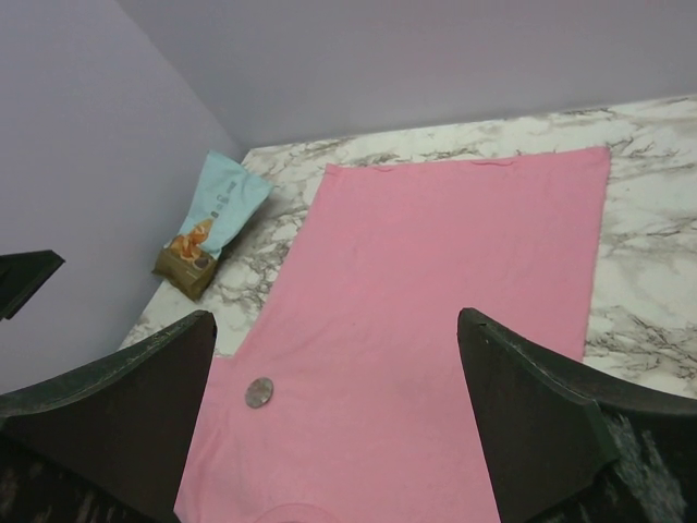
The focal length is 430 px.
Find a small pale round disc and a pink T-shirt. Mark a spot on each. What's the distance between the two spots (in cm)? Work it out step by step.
Small pale round disc: pixel (259, 391), depth ≈ 59.4 cm
Pink T-shirt: pixel (364, 436), depth ≈ 48.9 cm
Offset across the image ≈ 14.4 cm
Depth offset = 59.4 - 48.9 = 10.5 cm
Total distance = √(offset across the image² + depth offset²) = √(14.4² + 10.5²) = 17.8 cm
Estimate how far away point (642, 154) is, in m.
0.543
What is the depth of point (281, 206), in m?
0.840
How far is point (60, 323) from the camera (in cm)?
75.6
